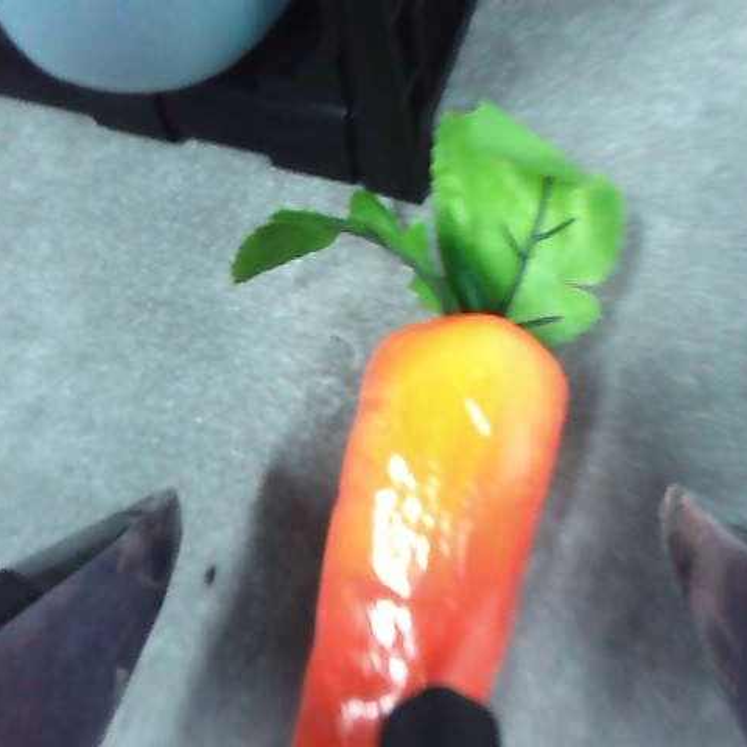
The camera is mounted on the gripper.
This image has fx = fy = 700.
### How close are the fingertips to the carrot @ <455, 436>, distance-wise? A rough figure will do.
About 2 cm

